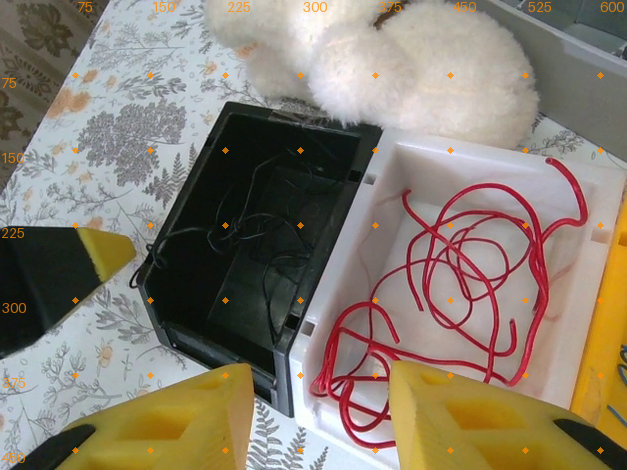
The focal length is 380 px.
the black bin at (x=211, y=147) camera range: 26.4 centimetres.
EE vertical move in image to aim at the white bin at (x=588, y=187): Up.
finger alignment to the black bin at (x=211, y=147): 7.2 centimetres to the left, 1.5 centimetres up.
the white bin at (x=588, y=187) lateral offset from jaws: 12.9 centimetres to the right.
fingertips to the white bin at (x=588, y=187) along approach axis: 10.1 centimetres.
